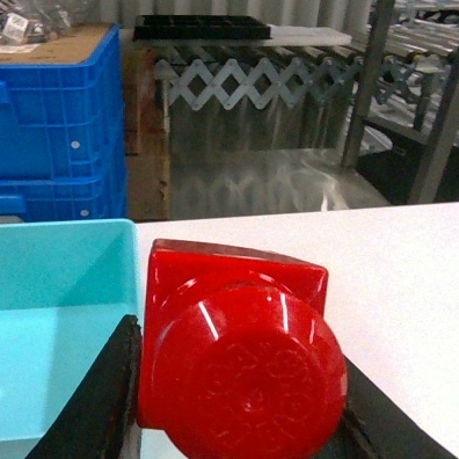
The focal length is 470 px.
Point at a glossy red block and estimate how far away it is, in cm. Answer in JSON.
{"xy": [243, 370], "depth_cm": 6.4}
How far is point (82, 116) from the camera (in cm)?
62.0
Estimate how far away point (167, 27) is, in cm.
158.2
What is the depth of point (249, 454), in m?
0.07
